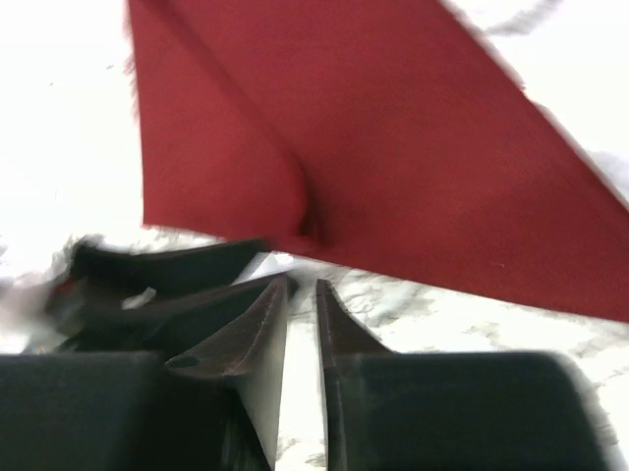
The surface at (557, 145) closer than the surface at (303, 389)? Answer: yes
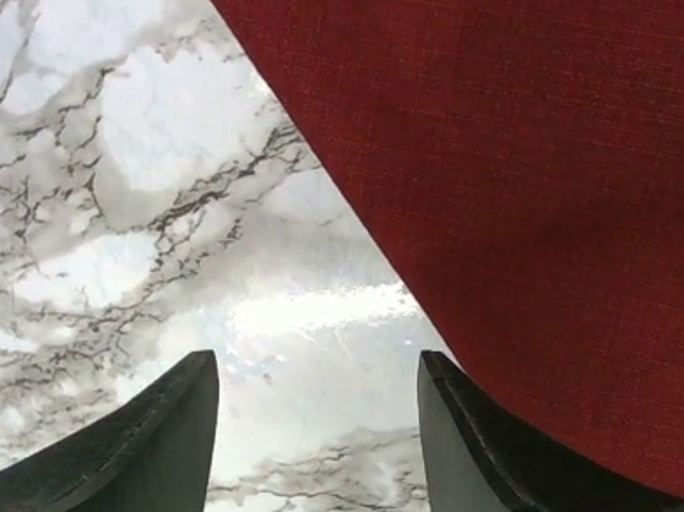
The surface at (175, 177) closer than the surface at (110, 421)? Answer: no
